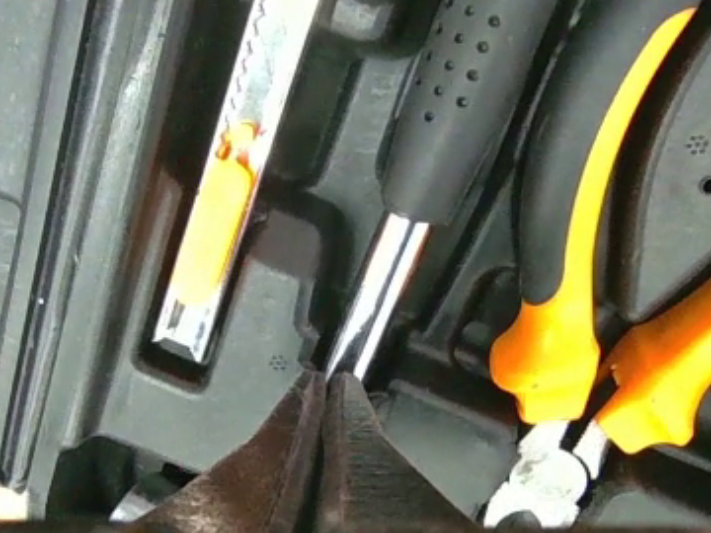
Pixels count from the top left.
I need the actual distance from the hammer at 496,2 to the spot at pixel 508,22, not the on-screen one. [centimeters] around 0.4 centimeters
Is the separation between the hammer at 496,2 and the camera under 9 centimeters? (yes/no) no
Now find how far the spot at pixel 344,22 is from the spot at pixel 127,166. [centimeters] around 4.5 centimeters
Please report the distance between the lens and the spot at pixel 629,348. [centimeters] around 14.6 centimeters
Please estimate how far the spot at pixel 629,348 lies from the spot at pixel 636,381. [centimeters] around 0.8 centimeters
